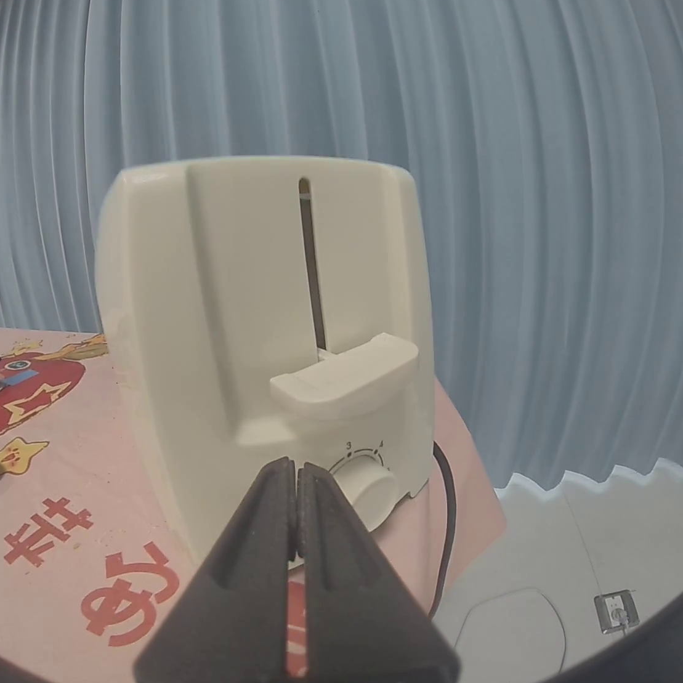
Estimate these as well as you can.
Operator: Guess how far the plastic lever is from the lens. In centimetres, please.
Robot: 9.6cm.
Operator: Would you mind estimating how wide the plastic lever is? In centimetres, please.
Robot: 2.1cm.
